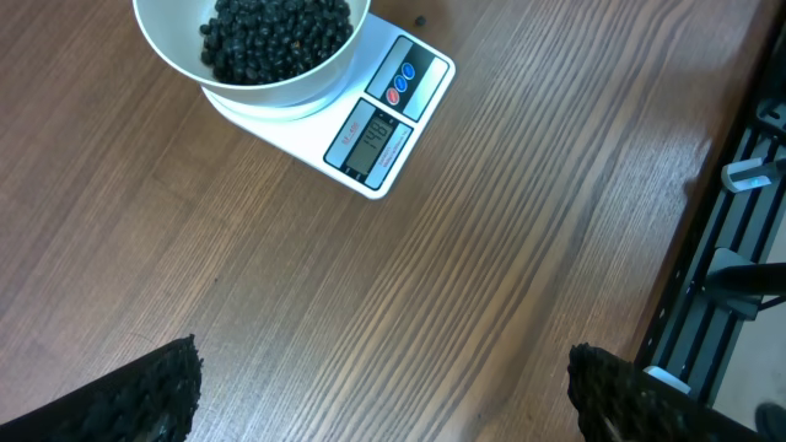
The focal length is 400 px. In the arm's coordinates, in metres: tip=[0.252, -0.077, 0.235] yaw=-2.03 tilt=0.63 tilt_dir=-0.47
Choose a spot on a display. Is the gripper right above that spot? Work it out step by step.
Display: at (375, 136)
Where the gripper would land: (391, 311)
Offset right in the image ~ -0.016 m
Offset up in the image ~ 0.150 m
Image right, in the arm's axes = (cos(yaw), sin(yaw)) = (cos(-2.03), sin(-2.03)) = (-0.443, -0.896)
Image up, in the arm's axes = (-sin(yaw), cos(yaw)) = (0.896, -0.443)
Move = offset right * image right + offset up * image up = -0.016 * (-0.443, -0.896) + 0.150 * (0.896, -0.443) = (0.141, -0.052) m
New position = tip + move = (0.252, -0.077) + (0.141, -0.052) = (0.393, -0.129) m
Length of the move = sqrt(0.141**2 + (-0.052)**2) = 0.150 m
Lined up (within 0.02 m)? 0.150 >= 0.02, so no
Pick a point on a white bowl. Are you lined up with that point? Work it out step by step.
White bowl: at (170, 19)
Where the gripper would land: (391, 311)
Offset right in the image ~ -0.169 m
Offset up in the image ~ 0.217 m
Image right, in the arm's axes = (cos(yaw), sin(yaw)) = (cos(-2.03), sin(-2.03)) = (-0.443, -0.896)
Image up, in the arm's axes = (-sin(yaw), cos(yaw)) = (0.896, -0.443)
Move = offset right * image right + offset up * image up = -0.169 * (-0.443, -0.896) + 0.217 * (0.896, -0.443) = (0.269, 0.055) m
New position = tip + move = (0.252, -0.077) + (0.269, 0.055) = (0.521, -0.022) m
Length of the move = sqrt(0.269**2 + 0.055**2) = 0.275 m
Lined up (within 0.02 m)? 0.275 >= 0.02, so no
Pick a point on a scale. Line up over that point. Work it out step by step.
Scale: at (350, 130)
Where the gripper would land: (391, 311)
Offset right in the image ~ -0.037 m
Offset up in the image ~ 0.154 m
Image right, in the arm's axes = (cos(yaw), sin(yaw)) = (cos(-2.03), sin(-2.03)) = (-0.443, -0.896)
Image up, in the arm's axes = (-sin(yaw), cos(yaw)) = (0.896, -0.443)
Move = offset right * image right + offset up * image up = -0.037 * (-0.443, -0.896) + 0.154 * (0.896, -0.443) = (0.154, -0.035) m
New position = tip + move = (0.252, -0.077) + (0.154, -0.035) = (0.406, -0.112) m
Length of the move = sqrt(0.154**2 + (-0.035)**2) = 0.158 m
Lined up before the move (within 0.02 m)? 0.158 >= 0.02, so no
